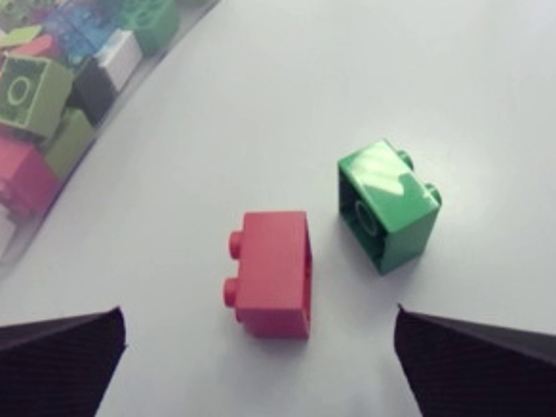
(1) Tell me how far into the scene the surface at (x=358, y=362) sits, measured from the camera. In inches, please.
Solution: 5.3in.
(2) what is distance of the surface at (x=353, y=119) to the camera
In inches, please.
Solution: 7.4in.
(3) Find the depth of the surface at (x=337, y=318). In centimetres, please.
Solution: 14.2cm.
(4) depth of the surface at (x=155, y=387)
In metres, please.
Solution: 0.137m.
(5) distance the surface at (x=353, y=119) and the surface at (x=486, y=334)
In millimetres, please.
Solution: 132mm.
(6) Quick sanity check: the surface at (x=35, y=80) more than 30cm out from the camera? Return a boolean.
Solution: False
